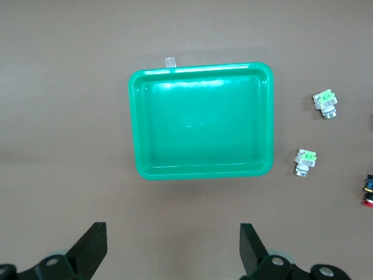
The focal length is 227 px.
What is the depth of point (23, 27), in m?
0.540
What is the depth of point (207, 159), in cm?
58.4
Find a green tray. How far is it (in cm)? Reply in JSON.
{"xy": [201, 120], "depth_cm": 56.3}
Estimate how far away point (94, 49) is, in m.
0.541
